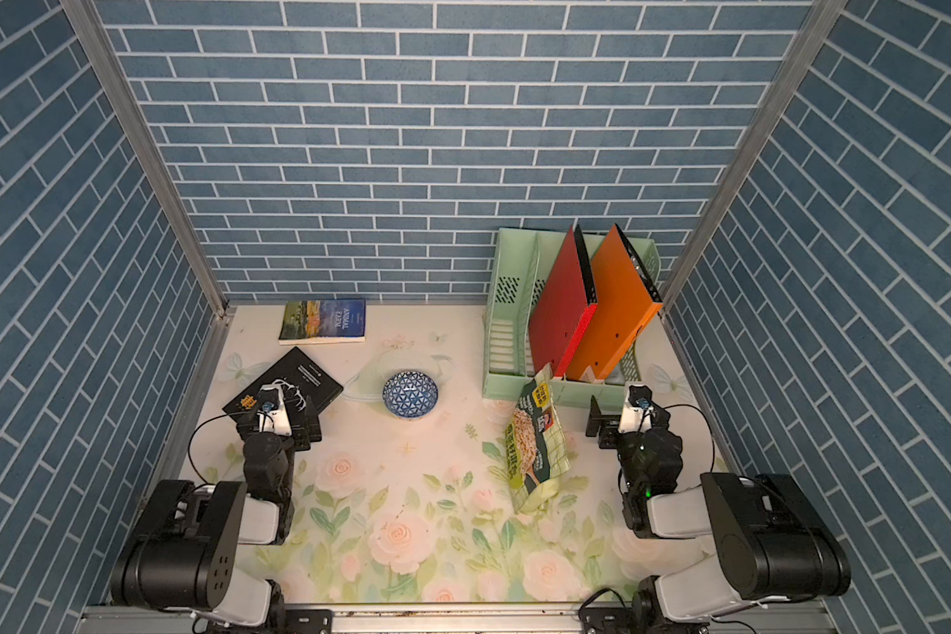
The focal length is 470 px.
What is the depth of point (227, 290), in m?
1.239
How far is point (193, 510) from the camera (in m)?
0.521
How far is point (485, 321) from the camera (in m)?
1.225
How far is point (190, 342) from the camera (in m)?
1.140
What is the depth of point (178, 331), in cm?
106.8
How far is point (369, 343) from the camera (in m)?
1.151
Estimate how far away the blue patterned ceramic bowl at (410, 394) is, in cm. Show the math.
Physical size ≈ 10.9 cm
Endpoints: (410, 369), (410, 420)
Size in the image = 420 − 369 = 51 px
Depth = focal length × physical size / size in the image = 470 × 10.9 / 51 = 100.5 cm
